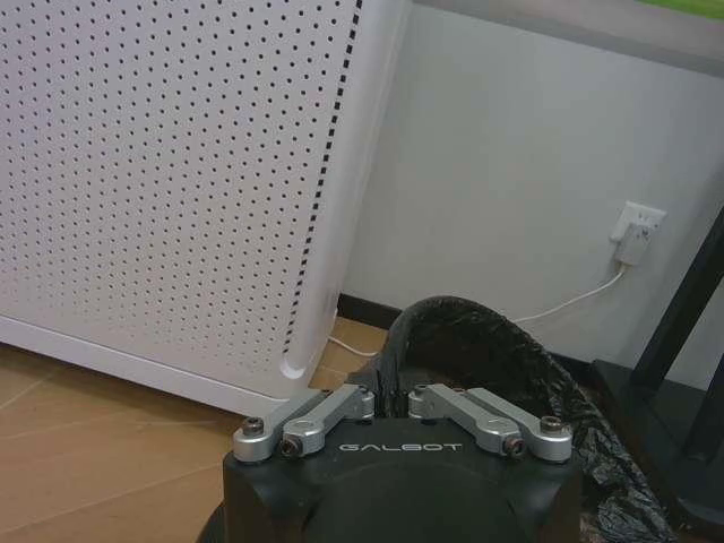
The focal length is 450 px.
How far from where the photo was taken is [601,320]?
3.247 feet

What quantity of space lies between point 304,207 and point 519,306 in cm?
67.3

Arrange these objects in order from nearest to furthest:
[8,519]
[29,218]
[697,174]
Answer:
[8,519]
[29,218]
[697,174]

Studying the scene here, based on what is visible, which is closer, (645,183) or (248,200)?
(248,200)

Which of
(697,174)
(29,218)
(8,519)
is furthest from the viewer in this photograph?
(697,174)

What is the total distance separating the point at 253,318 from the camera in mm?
548

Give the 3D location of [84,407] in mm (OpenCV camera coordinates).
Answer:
(-388, 178, 610)

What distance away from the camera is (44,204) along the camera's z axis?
0.53m

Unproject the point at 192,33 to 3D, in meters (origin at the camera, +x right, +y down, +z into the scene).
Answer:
(-0.175, -0.250, 0.447)

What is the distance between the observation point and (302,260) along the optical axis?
1.711 feet

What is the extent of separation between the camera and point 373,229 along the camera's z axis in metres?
0.99

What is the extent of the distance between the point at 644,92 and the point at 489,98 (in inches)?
11.20

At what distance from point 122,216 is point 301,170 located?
22.7 centimetres

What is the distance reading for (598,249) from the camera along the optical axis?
939 millimetres

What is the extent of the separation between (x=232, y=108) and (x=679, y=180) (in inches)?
34.01

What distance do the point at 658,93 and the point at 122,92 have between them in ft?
2.95

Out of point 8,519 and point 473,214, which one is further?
point 473,214

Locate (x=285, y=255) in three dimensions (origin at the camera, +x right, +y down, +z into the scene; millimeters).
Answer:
(-92, -28, 515)

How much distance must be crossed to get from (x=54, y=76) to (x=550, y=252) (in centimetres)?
89.1

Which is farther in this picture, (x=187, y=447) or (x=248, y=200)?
(x=187, y=447)

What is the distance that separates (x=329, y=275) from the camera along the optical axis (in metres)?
0.57

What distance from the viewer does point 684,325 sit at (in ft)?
2.79

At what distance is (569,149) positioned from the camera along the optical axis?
882 millimetres
